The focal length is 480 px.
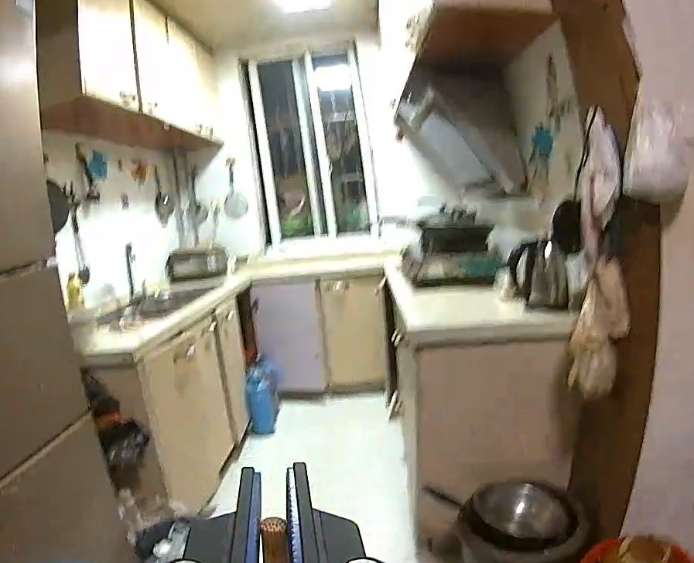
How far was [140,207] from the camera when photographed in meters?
2.52

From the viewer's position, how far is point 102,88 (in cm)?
148.5

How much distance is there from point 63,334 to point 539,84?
1575 mm

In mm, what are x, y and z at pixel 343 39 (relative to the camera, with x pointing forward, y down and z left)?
(2953, -1658, -32)

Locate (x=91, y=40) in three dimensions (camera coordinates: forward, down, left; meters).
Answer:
(1.403, -0.929, 0.873)

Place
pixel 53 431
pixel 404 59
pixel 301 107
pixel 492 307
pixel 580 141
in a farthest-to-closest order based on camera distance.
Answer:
pixel 301 107, pixel 404 59, pixel 492 307, pixel 580 141, pixel 53 431

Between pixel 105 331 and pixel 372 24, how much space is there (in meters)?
2.47

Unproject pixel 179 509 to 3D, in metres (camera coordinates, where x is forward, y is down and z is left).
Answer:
(1.391, 0.759, 0.551)

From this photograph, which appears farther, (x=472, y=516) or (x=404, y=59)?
(x=404, y=59)

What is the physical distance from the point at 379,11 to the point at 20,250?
245.6 cm

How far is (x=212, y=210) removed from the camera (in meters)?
3.06

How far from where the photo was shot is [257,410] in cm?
237.9

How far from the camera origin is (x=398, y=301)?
62.94 inches

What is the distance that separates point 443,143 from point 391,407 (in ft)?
4.77

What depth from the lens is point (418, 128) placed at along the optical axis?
239.5 cm

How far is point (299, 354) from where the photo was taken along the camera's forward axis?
2763 millimetres

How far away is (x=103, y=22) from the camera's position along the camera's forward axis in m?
1.49

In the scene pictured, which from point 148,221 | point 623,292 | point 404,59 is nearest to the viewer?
point 623,292

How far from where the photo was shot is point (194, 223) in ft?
10.05

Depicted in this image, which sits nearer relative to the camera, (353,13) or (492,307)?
(492,307)

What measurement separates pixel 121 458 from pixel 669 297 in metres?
1.53

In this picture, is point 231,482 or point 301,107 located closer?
point 231,482

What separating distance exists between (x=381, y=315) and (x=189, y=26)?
6.654ft
